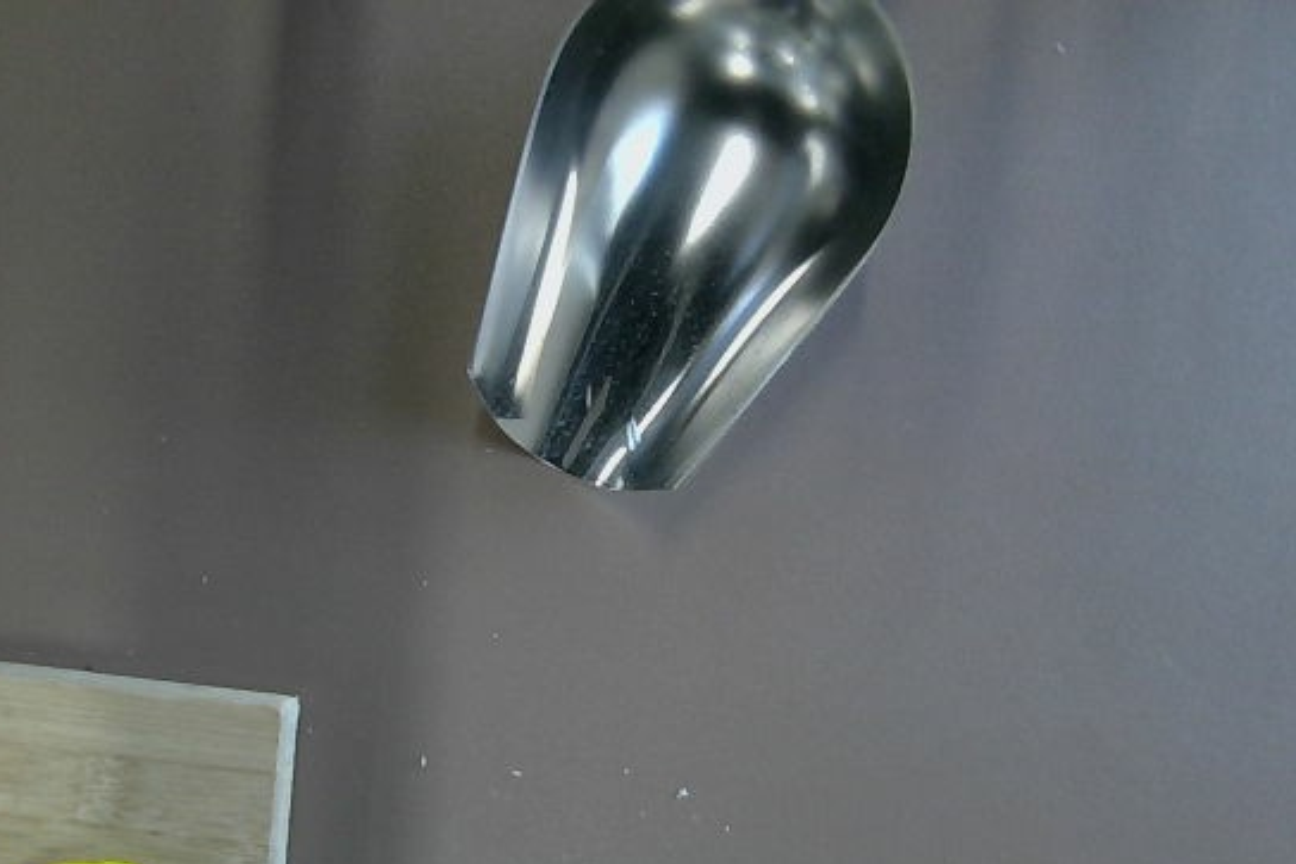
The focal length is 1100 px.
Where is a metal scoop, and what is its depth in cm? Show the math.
Pixel: (689, 227)
Opposite edges: (516, 181), (851, 276)
Apparent size = √((851 - 516)² + (276 - 181)²) = 348 px
Real size ≈ 9.3 cm
Distance from the camera = focal length · real size / apparent size = 1100 · 9.3 / 348 = 29.4 cm
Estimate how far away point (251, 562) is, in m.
0.337
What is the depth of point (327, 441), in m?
0.333
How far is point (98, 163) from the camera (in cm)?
32.6
